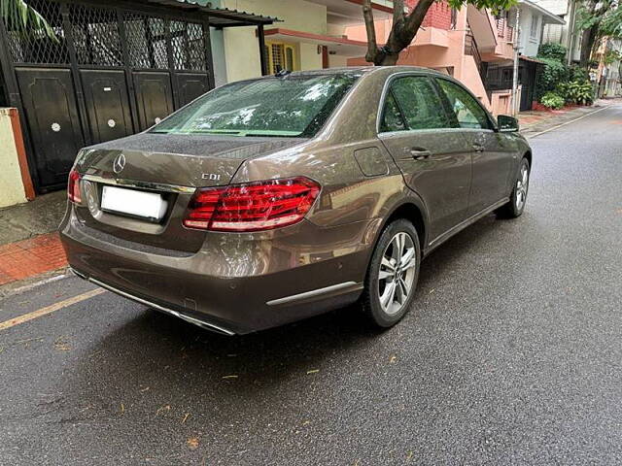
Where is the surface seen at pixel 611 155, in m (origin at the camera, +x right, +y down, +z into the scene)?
(6.78, -1.74, 10.89)

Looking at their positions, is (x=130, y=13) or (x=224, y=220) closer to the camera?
(x=224, y=220)

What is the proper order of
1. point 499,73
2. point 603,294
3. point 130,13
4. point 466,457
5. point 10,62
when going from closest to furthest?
point 466,457 → point 603,294 → point 10,62 → point 130,13 → point 499,73

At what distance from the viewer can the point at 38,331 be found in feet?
10.8

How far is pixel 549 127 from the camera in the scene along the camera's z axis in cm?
1859

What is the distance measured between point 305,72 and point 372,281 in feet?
5.52

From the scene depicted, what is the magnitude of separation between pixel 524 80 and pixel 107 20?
2646 cm

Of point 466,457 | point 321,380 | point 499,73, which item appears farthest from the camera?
point 499,73

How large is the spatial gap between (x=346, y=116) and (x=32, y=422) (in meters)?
2.33

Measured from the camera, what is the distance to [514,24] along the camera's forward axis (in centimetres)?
2509

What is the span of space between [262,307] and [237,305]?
0.13 meters

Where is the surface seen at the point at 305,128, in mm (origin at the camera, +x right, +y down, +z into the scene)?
(-31, -603, 2785)

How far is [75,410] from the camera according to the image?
8.13 feet

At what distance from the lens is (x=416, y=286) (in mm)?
3729

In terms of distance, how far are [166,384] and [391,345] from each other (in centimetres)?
136

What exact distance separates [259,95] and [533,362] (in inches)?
96.4

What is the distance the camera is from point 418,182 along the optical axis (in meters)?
3.27

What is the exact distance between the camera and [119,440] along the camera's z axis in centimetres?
225

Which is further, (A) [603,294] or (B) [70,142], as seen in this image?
(B) [70,142]

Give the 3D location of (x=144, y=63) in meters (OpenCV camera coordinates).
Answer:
(-2.60, -2.65, 7.54)

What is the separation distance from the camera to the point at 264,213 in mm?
2289

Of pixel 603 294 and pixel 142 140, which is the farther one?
pixel 603 294

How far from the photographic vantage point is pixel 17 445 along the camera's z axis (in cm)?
224
